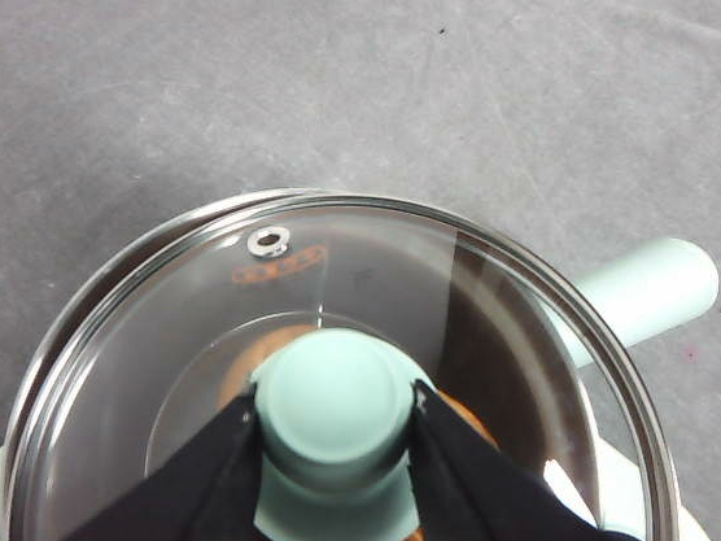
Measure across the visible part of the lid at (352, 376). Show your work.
Real span: about 16.3 cm
Edge pixels: (30, 383), (634, 371)
Span in the image = sqrt((634 - 30)^2 + (383 - 371)^2) = 604 px
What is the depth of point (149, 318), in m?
0.170
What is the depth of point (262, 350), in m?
0.180
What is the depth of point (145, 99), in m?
0.372
